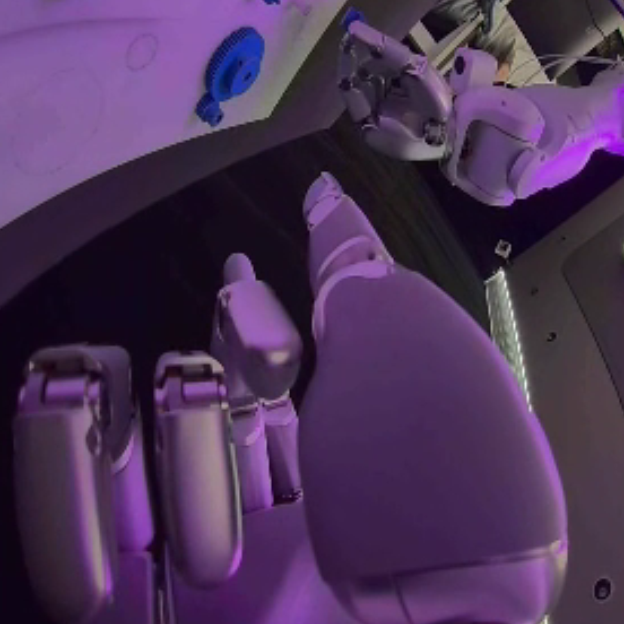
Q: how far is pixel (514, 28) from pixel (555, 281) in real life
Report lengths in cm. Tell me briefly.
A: Looks like 144 centimeters.
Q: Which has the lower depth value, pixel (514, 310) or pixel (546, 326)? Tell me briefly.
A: Pixel (546, 326) is nearer the lens.
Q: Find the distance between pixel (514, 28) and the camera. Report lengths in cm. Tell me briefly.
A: Maybe 112 centimeters.
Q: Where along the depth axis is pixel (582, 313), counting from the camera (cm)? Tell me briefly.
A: 149 centimeters from the camera.
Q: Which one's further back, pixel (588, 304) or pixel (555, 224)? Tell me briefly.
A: Pixel (555, 224), by depth.
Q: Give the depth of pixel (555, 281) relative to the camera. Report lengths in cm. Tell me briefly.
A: Maybe 183 centimeters.
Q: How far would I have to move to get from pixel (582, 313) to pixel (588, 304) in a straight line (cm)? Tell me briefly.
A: roughly 8 centimeters
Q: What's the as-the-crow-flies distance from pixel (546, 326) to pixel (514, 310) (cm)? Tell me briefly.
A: I'd say 34 centimeters.
